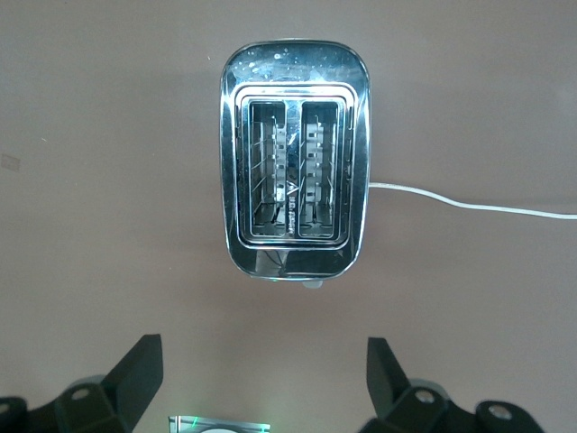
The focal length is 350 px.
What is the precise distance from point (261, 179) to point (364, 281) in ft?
0.902

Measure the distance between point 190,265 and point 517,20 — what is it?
1.993 feet

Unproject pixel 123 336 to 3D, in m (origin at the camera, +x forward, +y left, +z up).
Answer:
(0.632, 0.304, -0.215)

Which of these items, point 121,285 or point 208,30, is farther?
point 121,285

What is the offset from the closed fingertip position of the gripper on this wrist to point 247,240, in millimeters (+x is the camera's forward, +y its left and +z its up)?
(217, 36, 35)

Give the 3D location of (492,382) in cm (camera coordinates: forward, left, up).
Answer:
(62.1, -36.3, -29.5)

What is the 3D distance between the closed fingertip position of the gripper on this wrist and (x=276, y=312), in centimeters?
45.4

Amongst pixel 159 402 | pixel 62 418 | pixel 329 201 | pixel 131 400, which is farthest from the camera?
pixel 159 402

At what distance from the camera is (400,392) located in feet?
0.371

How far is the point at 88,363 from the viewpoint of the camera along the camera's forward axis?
65.1cm

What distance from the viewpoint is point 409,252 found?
1.854 feet

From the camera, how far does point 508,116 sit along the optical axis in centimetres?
50.7

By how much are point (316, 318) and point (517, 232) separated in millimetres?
354

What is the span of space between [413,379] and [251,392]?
0.299m

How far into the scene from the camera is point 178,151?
54.2cm

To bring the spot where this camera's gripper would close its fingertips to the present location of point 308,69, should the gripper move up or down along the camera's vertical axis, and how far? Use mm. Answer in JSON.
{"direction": "up", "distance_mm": 201}

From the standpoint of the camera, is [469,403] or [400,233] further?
[469,403]

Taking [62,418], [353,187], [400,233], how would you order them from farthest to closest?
[400,233] → [353,187] → [62,418]

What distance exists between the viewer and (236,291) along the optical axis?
0.599 meters

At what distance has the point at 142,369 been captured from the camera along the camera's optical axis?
0.131 m

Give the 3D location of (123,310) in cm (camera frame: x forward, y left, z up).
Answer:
(61.8, 29.9, -16.5)

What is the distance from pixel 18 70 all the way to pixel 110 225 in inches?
10.40

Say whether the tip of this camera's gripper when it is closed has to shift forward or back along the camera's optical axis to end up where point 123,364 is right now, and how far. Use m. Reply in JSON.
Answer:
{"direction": "back", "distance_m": 0.040}

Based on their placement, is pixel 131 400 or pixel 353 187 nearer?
pixel 131 400

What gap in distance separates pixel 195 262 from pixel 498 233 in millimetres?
495

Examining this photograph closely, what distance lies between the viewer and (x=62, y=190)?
0.564 m

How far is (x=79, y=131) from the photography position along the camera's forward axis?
21.25 inches
